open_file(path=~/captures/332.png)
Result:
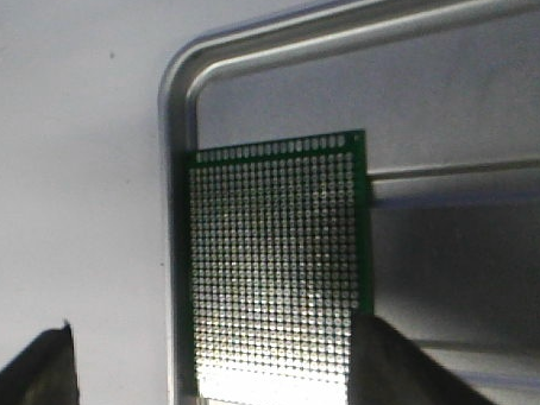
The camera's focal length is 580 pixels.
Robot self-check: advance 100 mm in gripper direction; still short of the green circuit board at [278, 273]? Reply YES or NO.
NO.
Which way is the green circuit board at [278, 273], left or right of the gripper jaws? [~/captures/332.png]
Right.
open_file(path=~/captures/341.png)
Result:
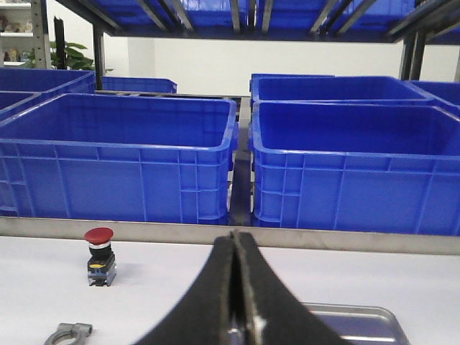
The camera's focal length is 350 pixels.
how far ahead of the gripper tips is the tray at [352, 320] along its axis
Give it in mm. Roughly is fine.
250 mm.
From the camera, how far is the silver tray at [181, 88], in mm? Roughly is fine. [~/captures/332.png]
191 mm.
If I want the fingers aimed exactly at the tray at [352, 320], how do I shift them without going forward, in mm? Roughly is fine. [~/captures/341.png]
Right 149 mm, then down 265 mm.
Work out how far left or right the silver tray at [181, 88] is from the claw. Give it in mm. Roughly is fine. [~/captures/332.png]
Left 10 mm.
